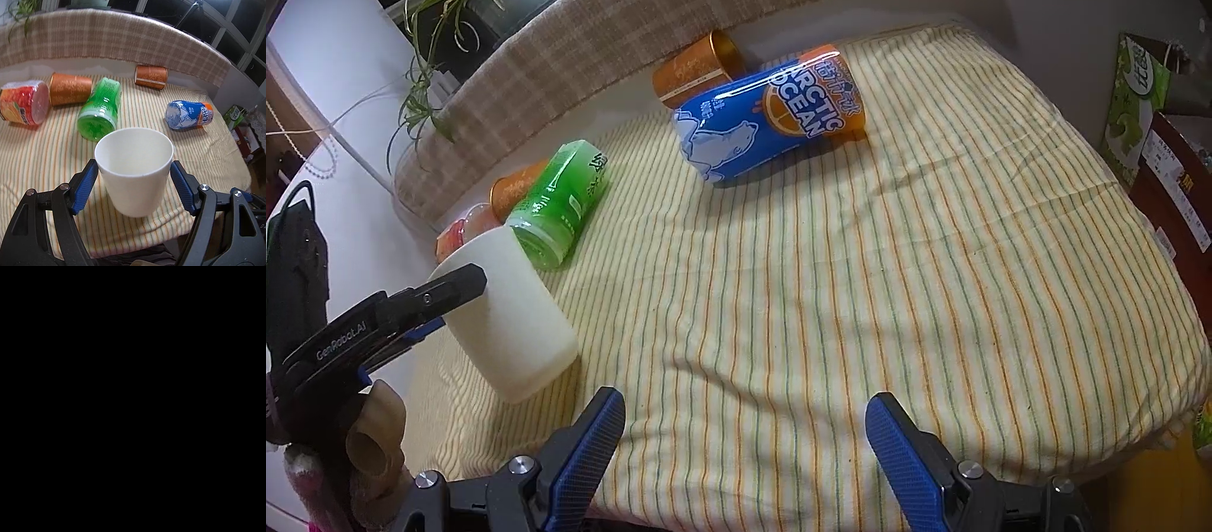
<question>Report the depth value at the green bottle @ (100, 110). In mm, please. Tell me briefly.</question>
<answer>About 178 millimetres.</answer>
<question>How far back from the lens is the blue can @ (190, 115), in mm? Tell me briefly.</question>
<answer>It's roughly 248 millimetres from the lens.</answer>
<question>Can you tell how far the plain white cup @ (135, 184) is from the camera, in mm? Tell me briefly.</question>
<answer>Approximately 88 millimetres.</answer>
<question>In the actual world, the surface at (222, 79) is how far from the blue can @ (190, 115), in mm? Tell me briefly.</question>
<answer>roughly 350 millimetres</answer>
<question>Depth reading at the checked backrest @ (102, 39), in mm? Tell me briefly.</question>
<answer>Around 243 millimetres.</answer>
